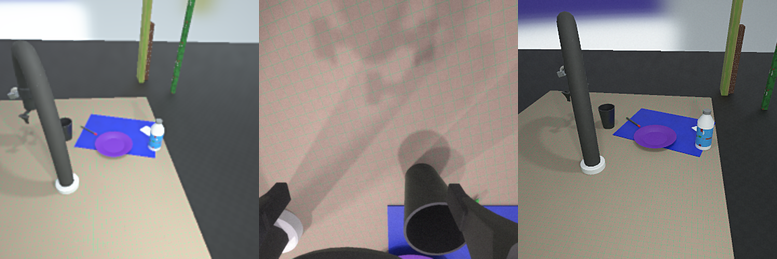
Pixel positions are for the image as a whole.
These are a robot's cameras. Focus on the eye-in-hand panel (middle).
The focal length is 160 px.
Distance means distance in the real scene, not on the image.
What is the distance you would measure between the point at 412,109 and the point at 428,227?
0.167 metres

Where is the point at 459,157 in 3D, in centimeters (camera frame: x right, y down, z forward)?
(11.7, 4.6, 27.2)

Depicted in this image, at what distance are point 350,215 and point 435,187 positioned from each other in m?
0.191

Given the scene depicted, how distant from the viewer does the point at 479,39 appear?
0.219m

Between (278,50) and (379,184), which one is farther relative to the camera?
(379,184)

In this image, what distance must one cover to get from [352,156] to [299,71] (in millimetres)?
150

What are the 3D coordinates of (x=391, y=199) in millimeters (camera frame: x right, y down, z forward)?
(4, 127, 298)

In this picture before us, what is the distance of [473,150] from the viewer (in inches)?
10.57

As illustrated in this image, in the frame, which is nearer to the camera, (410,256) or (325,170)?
(325,170)

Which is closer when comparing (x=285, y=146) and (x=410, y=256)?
(x=285, y=146)

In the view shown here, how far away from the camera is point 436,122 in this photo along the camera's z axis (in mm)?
254

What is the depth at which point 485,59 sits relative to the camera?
0.226m

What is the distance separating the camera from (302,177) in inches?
11.18

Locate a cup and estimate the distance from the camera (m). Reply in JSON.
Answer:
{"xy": [431, 220], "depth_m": 0.236}

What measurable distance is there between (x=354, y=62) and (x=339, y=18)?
55 mm

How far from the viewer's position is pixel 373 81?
0.234m

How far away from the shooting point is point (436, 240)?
21.1 cm

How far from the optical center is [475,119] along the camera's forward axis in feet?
0.828
